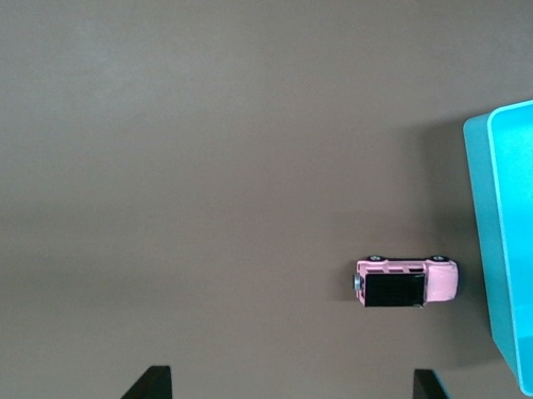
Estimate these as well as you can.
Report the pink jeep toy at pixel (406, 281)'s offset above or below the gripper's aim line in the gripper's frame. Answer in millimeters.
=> 41 mm down
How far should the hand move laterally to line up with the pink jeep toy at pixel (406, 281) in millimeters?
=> 110 mm right
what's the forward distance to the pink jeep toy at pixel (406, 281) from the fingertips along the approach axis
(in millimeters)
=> roughly 311 mm
